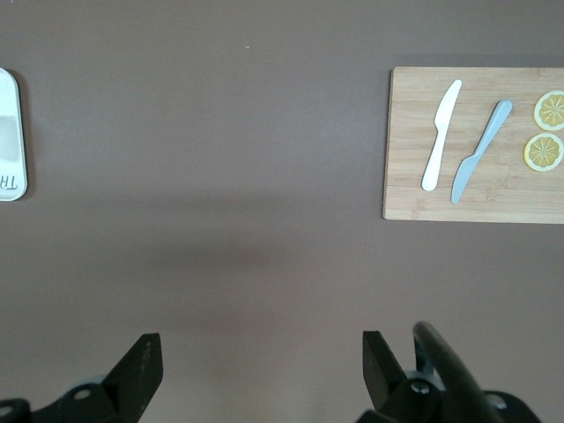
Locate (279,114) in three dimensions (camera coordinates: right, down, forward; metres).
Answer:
(-0.007, -0.160, 0.552)

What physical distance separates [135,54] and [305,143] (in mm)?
311

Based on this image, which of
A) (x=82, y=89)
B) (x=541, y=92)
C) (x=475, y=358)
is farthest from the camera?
(x=475, y=358)

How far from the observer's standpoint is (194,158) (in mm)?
570

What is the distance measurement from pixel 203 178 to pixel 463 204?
0.430 meters

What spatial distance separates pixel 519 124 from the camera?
0.526 metres

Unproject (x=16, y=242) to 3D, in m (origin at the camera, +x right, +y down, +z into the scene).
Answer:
(-0.481, 0.054, 0.607)

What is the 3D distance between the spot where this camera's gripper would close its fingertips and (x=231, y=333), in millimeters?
485

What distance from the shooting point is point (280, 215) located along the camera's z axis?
0.578 metres

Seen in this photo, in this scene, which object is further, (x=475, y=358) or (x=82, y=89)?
(x=475, y=358)

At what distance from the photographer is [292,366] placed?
619 millimetres

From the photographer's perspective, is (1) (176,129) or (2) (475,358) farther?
(2) (475,358)

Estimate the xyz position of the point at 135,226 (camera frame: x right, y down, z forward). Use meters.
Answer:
(-0.259, 0.023, 0.592)

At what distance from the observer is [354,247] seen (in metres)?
0.580

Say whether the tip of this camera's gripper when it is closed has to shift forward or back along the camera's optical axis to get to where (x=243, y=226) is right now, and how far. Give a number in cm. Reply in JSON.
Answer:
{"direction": "forward", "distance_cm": 42.0}

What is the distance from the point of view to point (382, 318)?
597mm

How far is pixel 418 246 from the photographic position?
0.575m

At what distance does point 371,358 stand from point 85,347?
2.210 ft

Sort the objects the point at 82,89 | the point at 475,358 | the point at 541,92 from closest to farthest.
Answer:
the point at 541,92
the point at 82,89
the point at 475,358

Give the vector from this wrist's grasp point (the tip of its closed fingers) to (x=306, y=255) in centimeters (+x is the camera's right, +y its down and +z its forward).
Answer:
(4.9, 1.3, 42.3)

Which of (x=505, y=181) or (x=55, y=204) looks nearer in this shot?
(x=505, y=181)

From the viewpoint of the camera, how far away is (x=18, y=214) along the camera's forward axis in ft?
1.964

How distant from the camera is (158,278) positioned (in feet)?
1.986

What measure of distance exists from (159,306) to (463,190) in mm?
559

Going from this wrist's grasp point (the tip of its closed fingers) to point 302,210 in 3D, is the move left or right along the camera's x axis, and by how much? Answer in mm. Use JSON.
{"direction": "right", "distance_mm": 42}

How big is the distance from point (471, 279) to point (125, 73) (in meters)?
0.674

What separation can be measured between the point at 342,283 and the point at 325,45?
391mm
